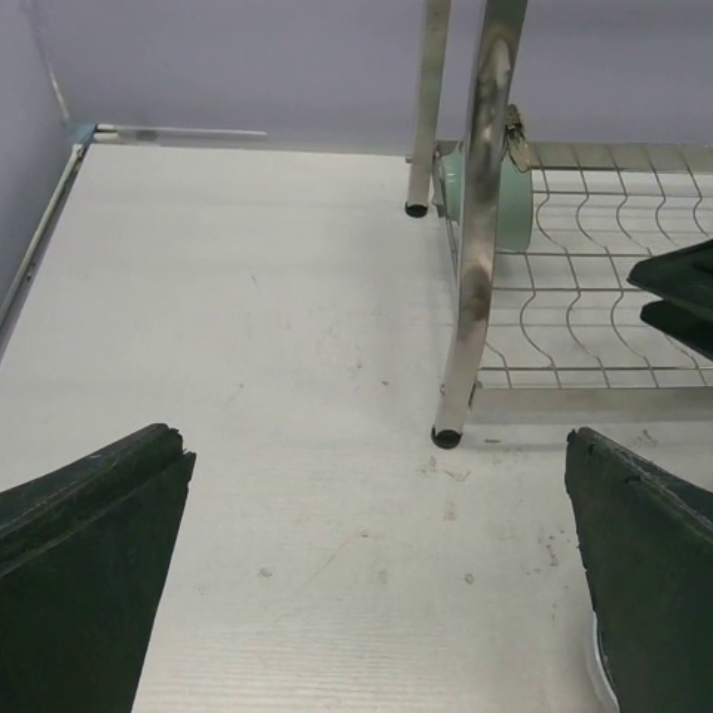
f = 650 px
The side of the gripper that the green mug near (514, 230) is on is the right.
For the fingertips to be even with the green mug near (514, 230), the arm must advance 34.5 cm.
